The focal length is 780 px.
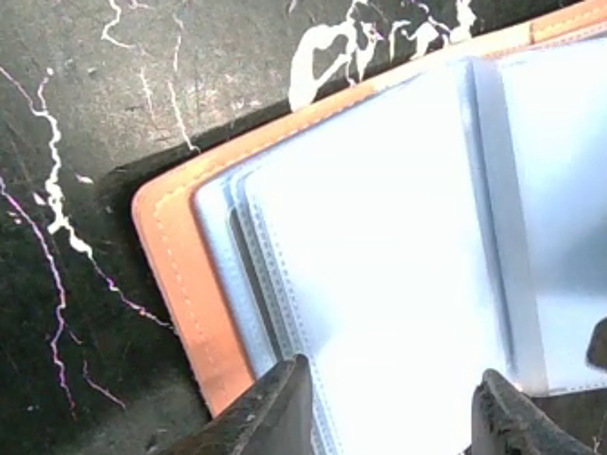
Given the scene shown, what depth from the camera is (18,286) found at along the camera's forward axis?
5.82 inches

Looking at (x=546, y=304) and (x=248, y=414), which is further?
(x=546, y=304)

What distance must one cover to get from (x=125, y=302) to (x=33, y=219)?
0.96 inches

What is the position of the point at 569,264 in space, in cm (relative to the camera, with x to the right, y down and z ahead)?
(6.7, 0.9, 19.0)

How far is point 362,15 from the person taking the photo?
6.57 inches

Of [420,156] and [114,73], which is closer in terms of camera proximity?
[114,73]

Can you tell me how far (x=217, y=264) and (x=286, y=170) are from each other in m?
0.02

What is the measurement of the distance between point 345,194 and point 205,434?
0.07m

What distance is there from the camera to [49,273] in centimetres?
15.0

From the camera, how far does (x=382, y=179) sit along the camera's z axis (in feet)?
0.56

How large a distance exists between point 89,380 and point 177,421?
0.077 feet

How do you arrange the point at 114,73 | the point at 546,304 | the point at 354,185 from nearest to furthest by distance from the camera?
the point at 114,73, the point at 354,185, the point at 546,304

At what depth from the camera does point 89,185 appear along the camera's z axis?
0.15 meters

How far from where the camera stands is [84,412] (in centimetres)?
16.1

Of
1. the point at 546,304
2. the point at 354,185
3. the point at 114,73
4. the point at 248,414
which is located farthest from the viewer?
the point at 546,304

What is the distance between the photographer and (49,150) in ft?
0.47

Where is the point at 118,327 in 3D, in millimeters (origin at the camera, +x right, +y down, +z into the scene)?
(-36, 20, 159)

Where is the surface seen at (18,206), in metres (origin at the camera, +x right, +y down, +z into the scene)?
(-0.049, -0.003, 0.144)

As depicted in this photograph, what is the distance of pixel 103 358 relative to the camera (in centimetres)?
16.0

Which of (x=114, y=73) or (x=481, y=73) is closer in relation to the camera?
(x=114, y=73)

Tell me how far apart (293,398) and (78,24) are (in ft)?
0.24

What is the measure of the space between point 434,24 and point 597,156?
0.159 ft

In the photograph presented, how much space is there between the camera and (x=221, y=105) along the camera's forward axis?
0.16 metres
